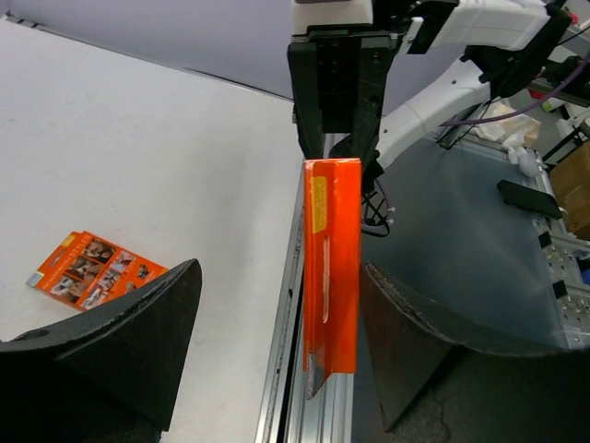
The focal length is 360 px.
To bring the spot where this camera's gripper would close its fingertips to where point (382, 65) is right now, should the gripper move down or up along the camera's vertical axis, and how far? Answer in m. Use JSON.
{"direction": "up", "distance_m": 0.134}

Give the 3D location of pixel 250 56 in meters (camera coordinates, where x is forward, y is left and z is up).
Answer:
(0.823, 0.098, 0.385)

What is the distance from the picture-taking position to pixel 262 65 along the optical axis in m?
0.839

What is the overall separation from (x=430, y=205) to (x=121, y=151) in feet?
2.032

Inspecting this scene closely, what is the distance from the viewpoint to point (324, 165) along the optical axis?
14.4 cm

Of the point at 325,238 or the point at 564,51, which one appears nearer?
the point at 325,238

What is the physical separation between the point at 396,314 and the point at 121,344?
6.6 centimetres

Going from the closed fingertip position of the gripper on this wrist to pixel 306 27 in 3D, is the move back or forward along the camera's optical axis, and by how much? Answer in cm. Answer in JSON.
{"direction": "forward", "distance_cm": 12.1}

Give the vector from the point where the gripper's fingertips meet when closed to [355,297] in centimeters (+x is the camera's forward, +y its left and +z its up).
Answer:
(0.8, -3.2, -1.4)

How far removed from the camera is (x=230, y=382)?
1.624 feet

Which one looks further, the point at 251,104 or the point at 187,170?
the point at 251,104

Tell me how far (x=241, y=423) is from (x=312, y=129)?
0.389 m

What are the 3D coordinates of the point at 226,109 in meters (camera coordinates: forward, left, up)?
(0.771, 0.142, 0.247)

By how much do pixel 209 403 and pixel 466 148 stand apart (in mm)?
816

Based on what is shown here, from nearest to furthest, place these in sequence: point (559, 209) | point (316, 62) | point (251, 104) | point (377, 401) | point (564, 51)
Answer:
point (316, 62)
point (377, 401)
point (564, 51)
point (251, 104)
point (559, 209)

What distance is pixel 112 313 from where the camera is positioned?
88 millimetres

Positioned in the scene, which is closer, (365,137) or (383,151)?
(365,137)

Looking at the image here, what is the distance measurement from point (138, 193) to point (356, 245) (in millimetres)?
548

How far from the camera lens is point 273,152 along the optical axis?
73.6cm

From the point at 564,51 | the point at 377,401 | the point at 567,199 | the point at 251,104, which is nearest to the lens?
the point at 377,401

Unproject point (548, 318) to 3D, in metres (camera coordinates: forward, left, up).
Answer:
(0.683, -0.486, -0.178)

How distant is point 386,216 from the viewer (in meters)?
0.703

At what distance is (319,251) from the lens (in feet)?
0.467

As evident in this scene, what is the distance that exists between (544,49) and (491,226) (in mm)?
399

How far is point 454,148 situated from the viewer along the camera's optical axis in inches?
35.07

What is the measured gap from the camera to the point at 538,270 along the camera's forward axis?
74.2 cm

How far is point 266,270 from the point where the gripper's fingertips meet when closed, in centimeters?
45.1
